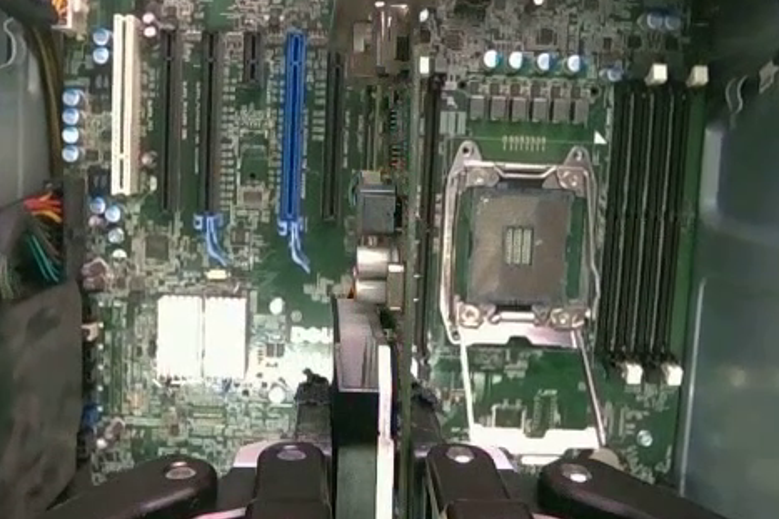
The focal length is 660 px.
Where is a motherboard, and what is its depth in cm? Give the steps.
Position in the image: (476, 171)
Edges: (87, 202), (694, 202)
Span in pixels = 694 - 87 = 607 px
Real span: about 30.6 cm
Depth = focal length * real span / span in pixels = 660 * 30.6 / 607 = 33.3 cm
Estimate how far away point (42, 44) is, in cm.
30.7
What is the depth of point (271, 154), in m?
0.329
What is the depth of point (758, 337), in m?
0.285
